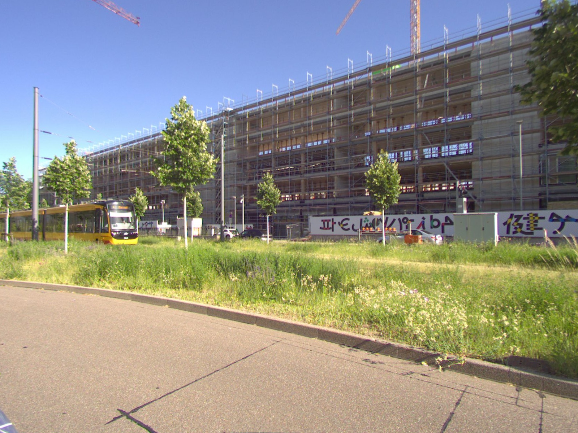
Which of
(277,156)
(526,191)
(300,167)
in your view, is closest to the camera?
(526,191)

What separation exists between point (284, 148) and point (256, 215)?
47.5 ft

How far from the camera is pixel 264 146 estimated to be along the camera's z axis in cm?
6243

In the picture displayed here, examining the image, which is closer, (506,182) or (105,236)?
(105,236)

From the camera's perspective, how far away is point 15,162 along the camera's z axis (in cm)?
2357

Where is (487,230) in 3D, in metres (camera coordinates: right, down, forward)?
(11.35, 0.77, 21.68)

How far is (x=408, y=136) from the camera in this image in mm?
43142

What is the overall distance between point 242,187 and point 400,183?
3715 cm

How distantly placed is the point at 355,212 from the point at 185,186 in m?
37.2

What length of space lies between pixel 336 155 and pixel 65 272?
42.7 metres

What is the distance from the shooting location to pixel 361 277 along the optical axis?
30.5 feet

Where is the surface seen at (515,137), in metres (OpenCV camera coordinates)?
(22.03, -7.53, 37.04)

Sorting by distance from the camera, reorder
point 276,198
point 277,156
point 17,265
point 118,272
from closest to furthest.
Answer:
point 118,272 → point 17,265 → point 276,198 → point 277,156

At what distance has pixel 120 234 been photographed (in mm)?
24554

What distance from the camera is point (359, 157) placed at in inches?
1787

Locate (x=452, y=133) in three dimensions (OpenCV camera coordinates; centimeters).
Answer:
(1829, -908, 4222)

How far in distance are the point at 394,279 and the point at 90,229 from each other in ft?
76.5

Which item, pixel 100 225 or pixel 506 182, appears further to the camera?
pixel 506 182

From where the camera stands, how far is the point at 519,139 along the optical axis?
36.8 metres

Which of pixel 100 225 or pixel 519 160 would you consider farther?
pixel 519 160

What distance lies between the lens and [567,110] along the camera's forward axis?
6141 millimetres

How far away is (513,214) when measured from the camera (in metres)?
30.7

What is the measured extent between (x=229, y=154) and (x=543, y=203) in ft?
142
